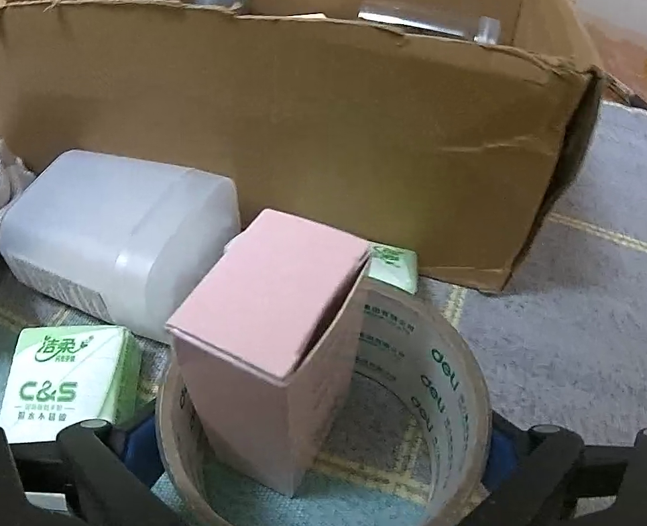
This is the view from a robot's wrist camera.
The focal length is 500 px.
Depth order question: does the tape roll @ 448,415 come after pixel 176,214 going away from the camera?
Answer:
no
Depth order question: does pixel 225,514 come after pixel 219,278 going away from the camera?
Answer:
yes
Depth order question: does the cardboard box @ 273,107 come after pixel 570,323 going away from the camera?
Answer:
no
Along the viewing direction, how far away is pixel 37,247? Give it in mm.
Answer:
approximately 167 mm
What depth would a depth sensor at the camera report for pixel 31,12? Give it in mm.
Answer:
approximately 152 mm
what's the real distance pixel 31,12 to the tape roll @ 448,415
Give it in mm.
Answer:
approximately 203 mm
